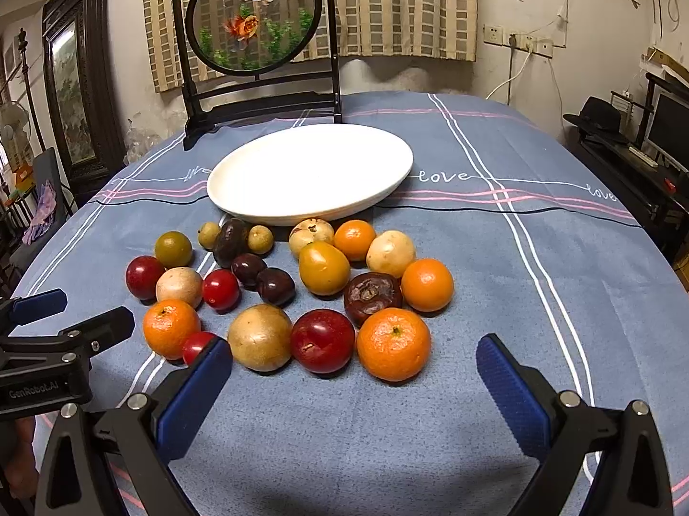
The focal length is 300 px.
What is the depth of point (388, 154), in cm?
37.8
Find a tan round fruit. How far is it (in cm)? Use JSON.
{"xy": [260, 337], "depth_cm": 16.5}
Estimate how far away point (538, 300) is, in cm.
20.5
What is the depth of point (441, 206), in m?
0.304
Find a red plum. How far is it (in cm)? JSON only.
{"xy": [322, 341], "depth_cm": 16.2}
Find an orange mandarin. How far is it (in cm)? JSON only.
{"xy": [394, 345], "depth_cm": 15.6}
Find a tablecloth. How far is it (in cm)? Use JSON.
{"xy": [359, 444], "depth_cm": 13.8}
